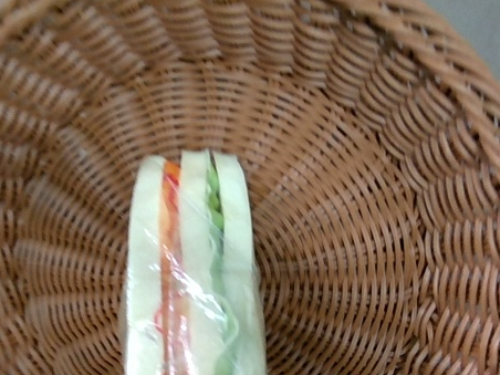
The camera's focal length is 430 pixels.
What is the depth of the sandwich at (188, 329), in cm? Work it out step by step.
True size ≈ 5.1 cm
Opposite edges: (126, 329), (262, 330)
Size in the image = sqrt((262 - 126)^2 + (330 - 329)^2) = 136 px
Depth = focal length * true size / size in the image = 430 * 5.1 / 136 = 16.1 cm
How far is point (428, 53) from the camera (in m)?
0.157
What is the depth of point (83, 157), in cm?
22.2
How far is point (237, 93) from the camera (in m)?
0.210
